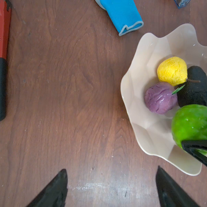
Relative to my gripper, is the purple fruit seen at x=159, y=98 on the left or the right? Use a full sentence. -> Relative to my fingers, the purple fruit seen at x=159, y=98 is on my right.
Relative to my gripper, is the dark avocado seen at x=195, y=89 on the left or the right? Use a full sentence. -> Relative to my fingers, the dark avocado seen at x=195, y=89 is on my right.
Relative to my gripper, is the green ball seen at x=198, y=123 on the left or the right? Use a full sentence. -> Relative to my fingers, the green ball seen at x=198, y=123 is on my right.
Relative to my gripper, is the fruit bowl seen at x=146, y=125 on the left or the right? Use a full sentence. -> Relative to my fingers, the fruit bowl seen at x=146, y=125 is on my right.
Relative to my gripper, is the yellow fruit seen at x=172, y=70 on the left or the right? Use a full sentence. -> Relative to my fingers, the yellow fruit seen at x=172, y=70 is on my right.
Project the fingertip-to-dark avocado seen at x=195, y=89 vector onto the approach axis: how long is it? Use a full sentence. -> Looking down the gripper's axis, the fingertips are behind the dark avocado seen at x=195, y=89 by 15.0 cm.
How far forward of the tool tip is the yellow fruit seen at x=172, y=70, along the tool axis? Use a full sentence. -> Ignoring sideways offset, the yellow fruit seen at x=172, y=70 is ahead of the fingertips along the approach axis by 16.9 cm.
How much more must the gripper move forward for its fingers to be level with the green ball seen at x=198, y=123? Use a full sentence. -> Along the gripper's pointing direction, the green ball seen at x=198, y=123 lies ahead of the fingertips by 8.4 cm.
